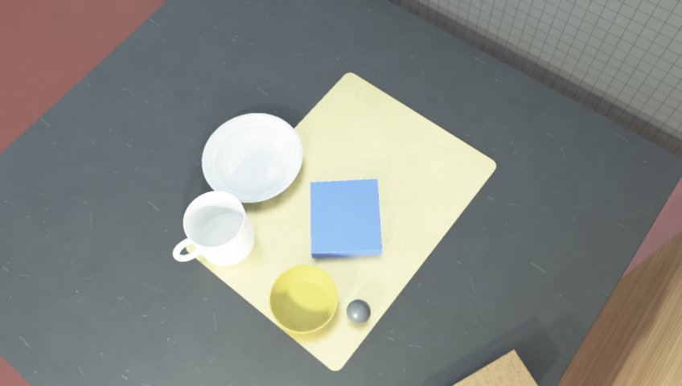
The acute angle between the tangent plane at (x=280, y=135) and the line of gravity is 59 deg.
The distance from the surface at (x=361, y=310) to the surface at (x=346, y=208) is 182 millimetres.
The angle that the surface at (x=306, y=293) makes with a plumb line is 90 deg.
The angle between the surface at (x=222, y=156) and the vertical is 60 deg.
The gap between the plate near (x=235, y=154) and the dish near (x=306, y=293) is 139 millimetres.
